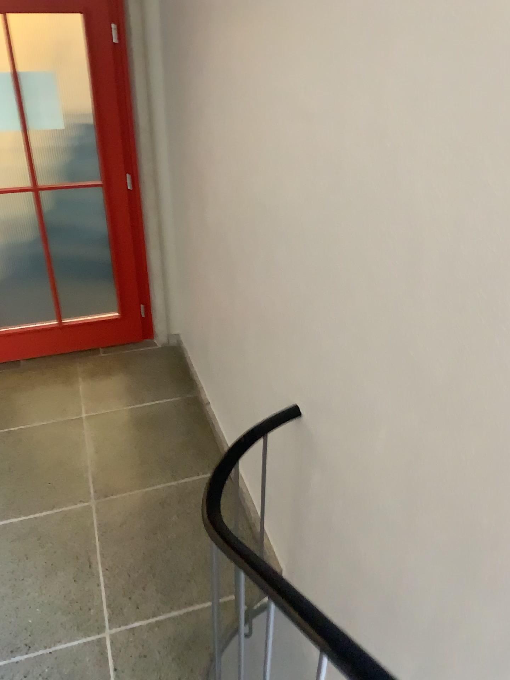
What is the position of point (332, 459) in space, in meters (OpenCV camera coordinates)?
(0.21, 0.34, 1.59)

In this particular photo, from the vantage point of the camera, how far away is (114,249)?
11.6 ft

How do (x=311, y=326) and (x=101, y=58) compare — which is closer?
(x=311, y=326)

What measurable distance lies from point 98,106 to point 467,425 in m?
2.83

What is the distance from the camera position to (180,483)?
2764 millimetres

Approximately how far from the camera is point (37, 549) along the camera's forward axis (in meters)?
2.42

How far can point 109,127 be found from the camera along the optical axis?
10.4 feet

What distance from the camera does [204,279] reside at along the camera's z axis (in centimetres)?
285

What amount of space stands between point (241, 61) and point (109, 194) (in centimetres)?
174

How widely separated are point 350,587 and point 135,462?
1.57 meters

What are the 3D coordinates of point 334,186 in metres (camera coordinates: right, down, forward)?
(0.18, -0.36, 1.33)

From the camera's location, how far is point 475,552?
3.32 ft

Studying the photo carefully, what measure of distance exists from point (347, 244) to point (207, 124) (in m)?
1.33

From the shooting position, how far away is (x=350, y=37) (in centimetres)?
117

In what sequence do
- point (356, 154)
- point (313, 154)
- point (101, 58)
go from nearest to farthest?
point (356, 154) → point (313, 154) → point (101, 58)

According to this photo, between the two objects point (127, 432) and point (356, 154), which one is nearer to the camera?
point (356, 154)

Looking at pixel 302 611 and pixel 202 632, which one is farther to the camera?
pixel 202 632

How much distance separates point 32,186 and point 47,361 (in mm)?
1111

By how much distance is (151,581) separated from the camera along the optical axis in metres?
2.30

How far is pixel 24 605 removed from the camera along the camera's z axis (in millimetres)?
2199

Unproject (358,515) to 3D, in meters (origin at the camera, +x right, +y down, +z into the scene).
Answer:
(0.27, 0.46, 1.47)

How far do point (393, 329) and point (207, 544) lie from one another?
1636mm

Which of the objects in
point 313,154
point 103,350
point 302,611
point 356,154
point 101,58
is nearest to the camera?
point 356,154
